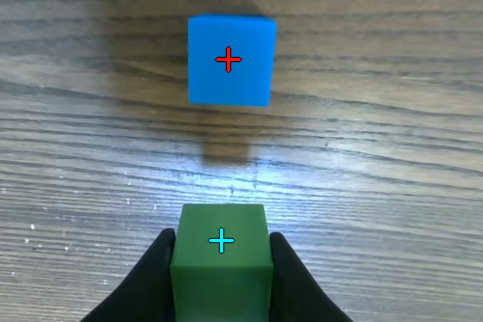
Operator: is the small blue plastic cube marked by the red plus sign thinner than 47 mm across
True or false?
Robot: True.
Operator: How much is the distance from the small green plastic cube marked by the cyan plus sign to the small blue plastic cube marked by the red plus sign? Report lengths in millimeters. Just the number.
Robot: 54
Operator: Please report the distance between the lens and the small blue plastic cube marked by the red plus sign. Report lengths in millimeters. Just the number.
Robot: 97
